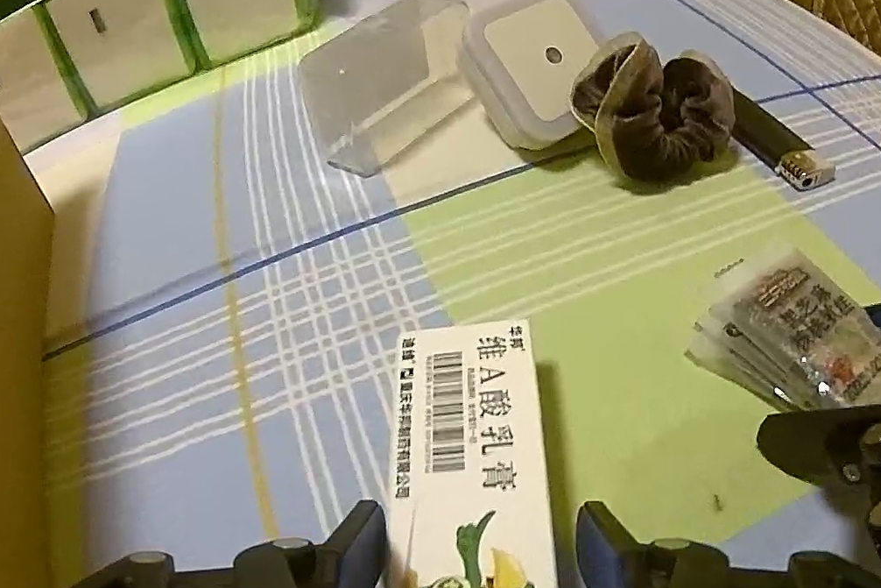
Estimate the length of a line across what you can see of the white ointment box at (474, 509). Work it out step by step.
Physical size ~ 3.7 cm
Opposite edges: (386, 514), (549, 505)
Size in pixels = sqrt((549 - 386)**2 + (514 - 505)**2) = 163 px
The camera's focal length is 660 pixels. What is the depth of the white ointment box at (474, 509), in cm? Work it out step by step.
Depth = focal length * physical size / size in pixels = 660 * 3.7 / 163 = 15.0 cm
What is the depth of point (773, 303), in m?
0.180
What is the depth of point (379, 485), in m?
0.188
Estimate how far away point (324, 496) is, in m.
0.188
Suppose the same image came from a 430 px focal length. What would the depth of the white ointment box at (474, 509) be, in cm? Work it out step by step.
Depth = focal length * physical size / size in pixels = 430 * 3.7 / 163 = 9.8 cm
